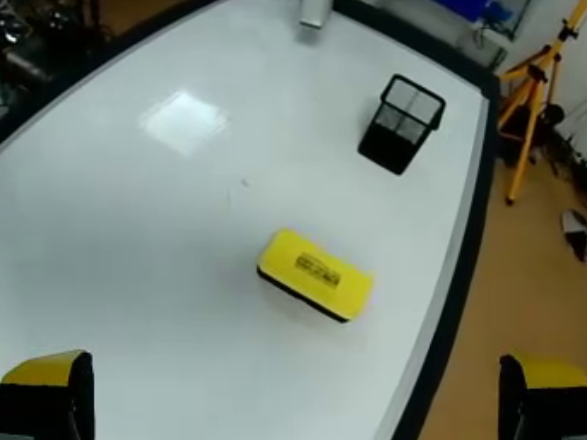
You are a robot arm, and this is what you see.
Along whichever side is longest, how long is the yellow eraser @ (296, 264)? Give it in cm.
About 10.9 centimetres
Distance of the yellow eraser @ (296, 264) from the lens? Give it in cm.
About 34.8 centimetres
